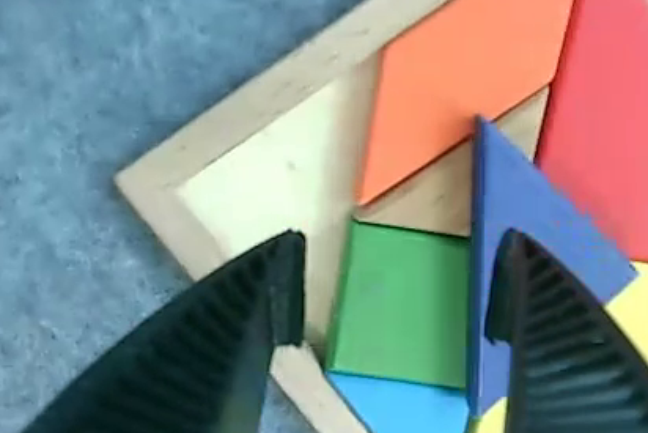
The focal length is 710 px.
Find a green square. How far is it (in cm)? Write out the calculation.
Location: (403, 315)
Endpoints: (338, 295), (468, 314)
Apparent size = √((468 − 338)² + (314 − 295)²) = 131 px
Actual size ≈ 2.8 cm
Distance from the camera = focal length × actual size ÷ apparent size = 710 × 2.8 ÷ 131 = 15.2 cm
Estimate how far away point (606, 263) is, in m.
0.15
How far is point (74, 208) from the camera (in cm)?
15.3
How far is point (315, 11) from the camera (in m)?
0.15
